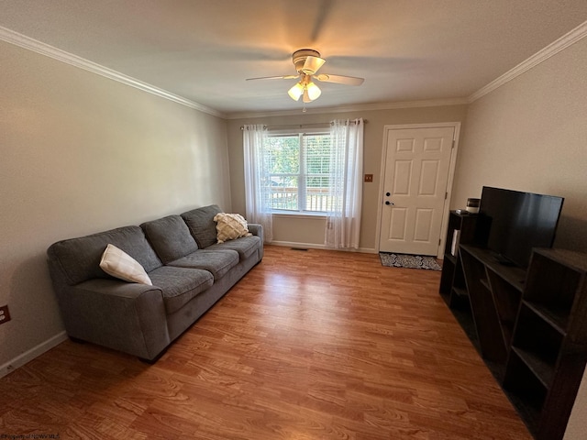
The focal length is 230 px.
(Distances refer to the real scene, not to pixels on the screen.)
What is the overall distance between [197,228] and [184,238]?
29 cm

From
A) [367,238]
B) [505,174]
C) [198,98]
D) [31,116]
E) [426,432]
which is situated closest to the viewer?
[426,432]

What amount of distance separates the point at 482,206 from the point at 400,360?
1628 mm

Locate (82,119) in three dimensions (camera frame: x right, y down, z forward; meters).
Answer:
(-1.88, -0.89, 2.07)

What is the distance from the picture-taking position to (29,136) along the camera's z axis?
175 centimetres

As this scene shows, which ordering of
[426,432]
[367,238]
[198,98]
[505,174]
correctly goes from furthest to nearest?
[367,238]
[198,98]
[505,174]
[426,432]

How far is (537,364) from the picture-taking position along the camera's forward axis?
4.43 feet

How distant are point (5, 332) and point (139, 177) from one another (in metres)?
1.66

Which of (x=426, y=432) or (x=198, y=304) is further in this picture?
(x=198, y=304)

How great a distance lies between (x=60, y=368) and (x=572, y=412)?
3.10 m

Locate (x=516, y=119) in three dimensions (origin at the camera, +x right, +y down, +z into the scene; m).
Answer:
(2.13, -0.96, 2.23)

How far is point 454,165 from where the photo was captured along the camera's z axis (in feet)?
11.2

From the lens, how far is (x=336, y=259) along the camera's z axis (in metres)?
3.78

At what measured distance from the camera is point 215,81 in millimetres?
2545

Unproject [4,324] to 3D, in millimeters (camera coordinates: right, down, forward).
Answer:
(-2081, 755, 1682)

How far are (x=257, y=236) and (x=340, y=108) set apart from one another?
2.37 metres

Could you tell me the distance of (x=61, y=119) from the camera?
6.34 feet

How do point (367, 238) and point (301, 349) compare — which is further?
point (367, 238)

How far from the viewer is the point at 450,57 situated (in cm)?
198

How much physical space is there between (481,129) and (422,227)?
152cm

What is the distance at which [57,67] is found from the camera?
1885mm

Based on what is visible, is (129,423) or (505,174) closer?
(129,423)

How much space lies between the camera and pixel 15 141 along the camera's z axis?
5.51 feet
